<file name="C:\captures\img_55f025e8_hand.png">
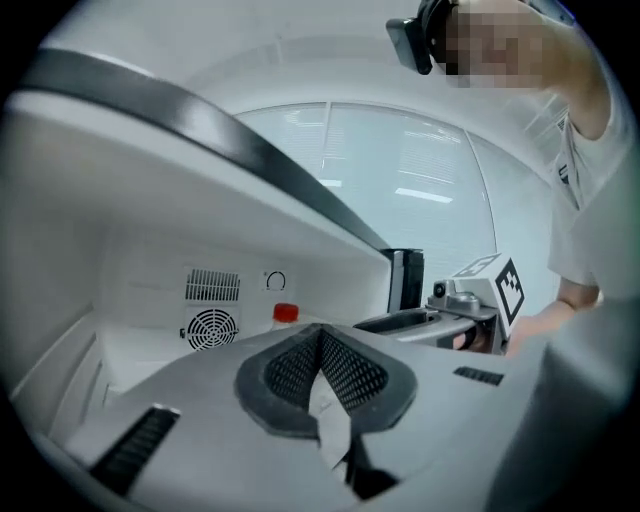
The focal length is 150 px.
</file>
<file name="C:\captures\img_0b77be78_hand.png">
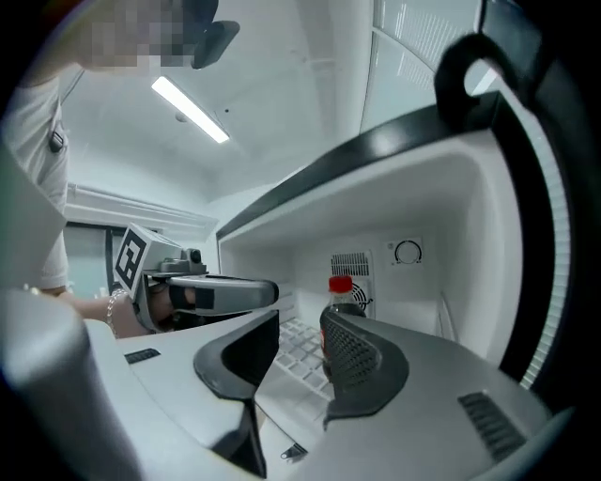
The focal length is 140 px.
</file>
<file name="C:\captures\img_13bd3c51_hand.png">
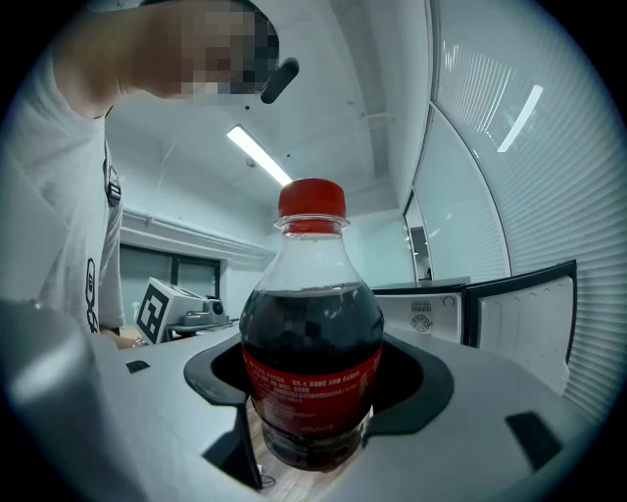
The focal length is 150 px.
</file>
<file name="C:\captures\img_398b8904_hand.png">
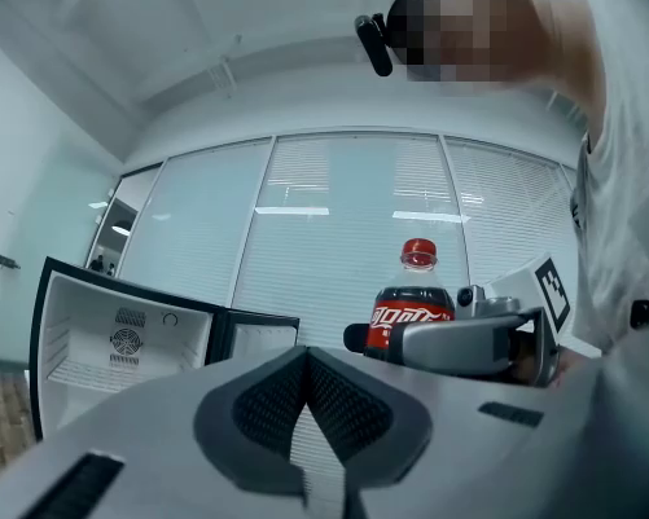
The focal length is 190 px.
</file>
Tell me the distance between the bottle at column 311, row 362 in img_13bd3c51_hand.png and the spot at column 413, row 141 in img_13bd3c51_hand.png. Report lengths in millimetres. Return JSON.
{"result_mm": 1789}

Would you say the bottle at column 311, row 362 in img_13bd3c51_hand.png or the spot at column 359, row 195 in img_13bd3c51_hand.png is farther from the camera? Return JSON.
{"result": "spot at column 359, row 195 in img_13bd3c51_hand.png"}

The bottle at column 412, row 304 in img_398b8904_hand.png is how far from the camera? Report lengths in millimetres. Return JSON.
{"result_mm": 113}

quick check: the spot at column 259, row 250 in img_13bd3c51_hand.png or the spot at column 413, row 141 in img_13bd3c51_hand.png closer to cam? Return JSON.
{"result": "spot at column 413, row 141 in img_13bd3c51_hand.png"}

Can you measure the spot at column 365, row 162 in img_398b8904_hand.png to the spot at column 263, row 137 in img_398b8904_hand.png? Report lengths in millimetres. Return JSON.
{"result_mm": 719}

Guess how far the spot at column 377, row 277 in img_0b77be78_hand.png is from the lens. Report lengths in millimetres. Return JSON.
{"result_mm": 251}

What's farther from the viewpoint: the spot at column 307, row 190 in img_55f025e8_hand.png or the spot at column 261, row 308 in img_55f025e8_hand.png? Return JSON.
{"result": "spot at column 261, row 308 in img_55f025e8_hand.png"}

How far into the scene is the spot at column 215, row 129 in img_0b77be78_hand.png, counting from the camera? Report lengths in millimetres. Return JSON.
{"result_mm": 1325}

